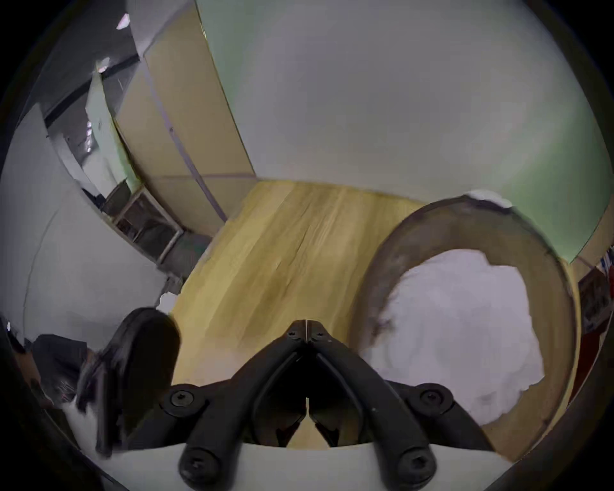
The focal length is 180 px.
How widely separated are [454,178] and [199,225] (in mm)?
1532

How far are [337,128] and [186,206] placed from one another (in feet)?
3.953

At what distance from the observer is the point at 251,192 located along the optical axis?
53.2cm

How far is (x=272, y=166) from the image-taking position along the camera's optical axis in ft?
1.614

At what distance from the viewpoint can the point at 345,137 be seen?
0.338 metres

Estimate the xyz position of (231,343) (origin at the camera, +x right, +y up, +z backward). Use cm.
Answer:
(-14.0, -18.1, -28.6)

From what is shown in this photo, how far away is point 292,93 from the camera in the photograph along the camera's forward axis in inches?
11.61

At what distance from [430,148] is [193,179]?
0.947 metres

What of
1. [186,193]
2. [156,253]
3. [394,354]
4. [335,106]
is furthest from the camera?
[156,253]

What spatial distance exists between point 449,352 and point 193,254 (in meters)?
1.714

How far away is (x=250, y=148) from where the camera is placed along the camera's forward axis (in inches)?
18.41

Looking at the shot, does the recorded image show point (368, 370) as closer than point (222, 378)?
Yes

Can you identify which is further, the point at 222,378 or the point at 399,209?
the point at 399,209

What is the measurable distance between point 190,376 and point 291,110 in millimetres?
602

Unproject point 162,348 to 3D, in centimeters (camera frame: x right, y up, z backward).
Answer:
(-8.3, -5.9, -7.1)

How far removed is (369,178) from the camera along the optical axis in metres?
0.395

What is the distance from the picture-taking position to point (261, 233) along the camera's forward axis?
1.392ft

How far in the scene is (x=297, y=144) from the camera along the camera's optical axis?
0.402m

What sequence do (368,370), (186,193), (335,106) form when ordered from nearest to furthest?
1. (368,370)
2. (335,106)
3. (186,193)

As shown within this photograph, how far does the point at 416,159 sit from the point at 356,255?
237 millimetres

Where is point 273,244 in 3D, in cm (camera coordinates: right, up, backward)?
(-7.4, 0.3, -39.8)

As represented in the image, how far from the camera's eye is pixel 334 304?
0.299 meters

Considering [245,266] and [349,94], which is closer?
[349,94]
